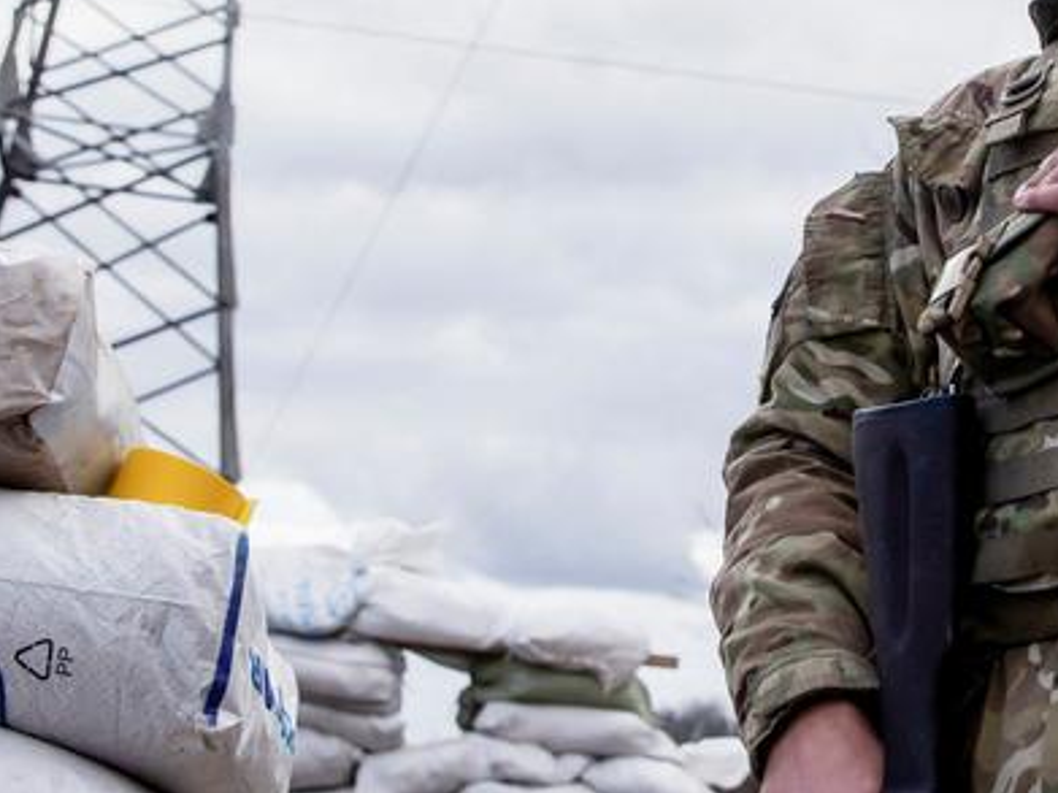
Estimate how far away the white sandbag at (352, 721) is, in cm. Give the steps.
Edge pixels: (297, 720), (406, 732)
Real span ~ 27.6 cm
Apparent span = sqrt((406 - 297)**2 + (732 - 720)**2) = 110 px
Focal length ~ 2000 px
Distance = focal length * real span / apparent span = 2000 * 27.6 / 110 = 501.8 cm
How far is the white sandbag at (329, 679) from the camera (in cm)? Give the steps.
Edge pixels: (271, 647), (403, 662)
Real span ~ 33.1 cm
Apparent span = sqrt((403 - 271)**2 + (662 - 647)**2) = 133 px
Distance = focal length * real span / apparent span = 2000 * 33.1 / 133 = 497.7 cm
